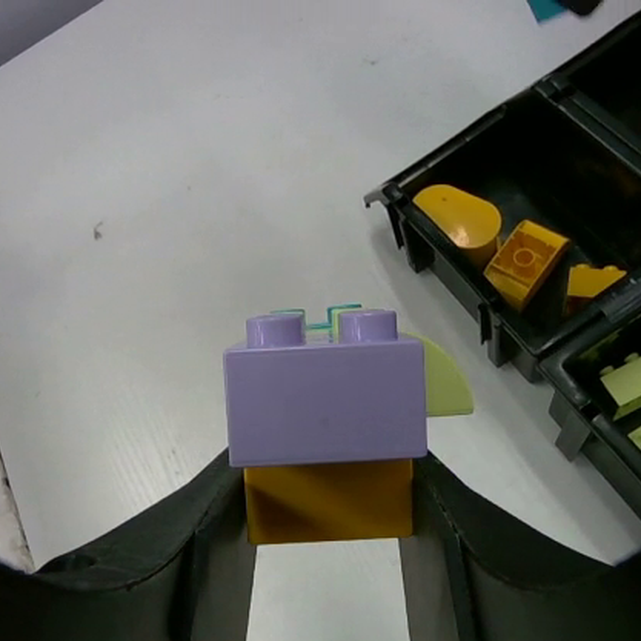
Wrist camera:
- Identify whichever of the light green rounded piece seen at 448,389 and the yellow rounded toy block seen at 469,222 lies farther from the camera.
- I'd go with the yellow rounded toy block.
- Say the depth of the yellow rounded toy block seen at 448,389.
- Depth: 12.8 centimeters.
